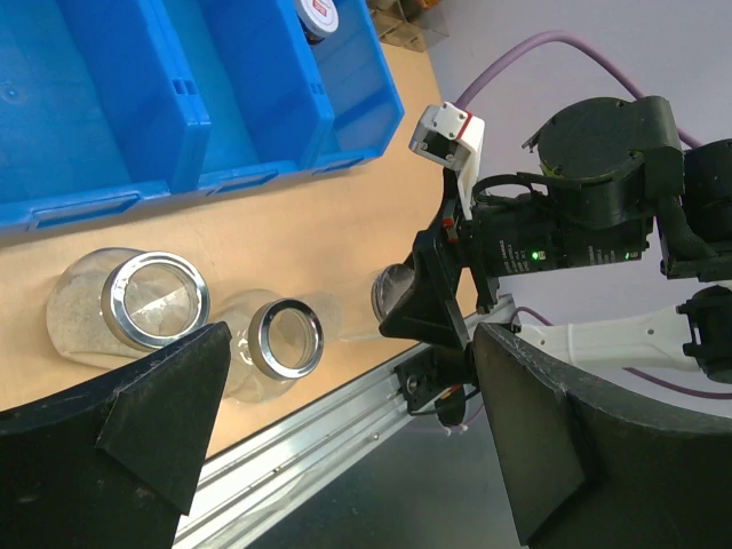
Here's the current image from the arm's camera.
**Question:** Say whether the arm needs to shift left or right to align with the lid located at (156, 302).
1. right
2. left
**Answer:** 2.

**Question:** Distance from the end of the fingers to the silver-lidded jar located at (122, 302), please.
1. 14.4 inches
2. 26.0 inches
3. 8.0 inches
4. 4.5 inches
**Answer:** 3.

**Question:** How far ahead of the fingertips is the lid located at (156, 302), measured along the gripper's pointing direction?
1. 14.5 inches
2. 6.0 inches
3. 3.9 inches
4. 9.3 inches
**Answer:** 3.

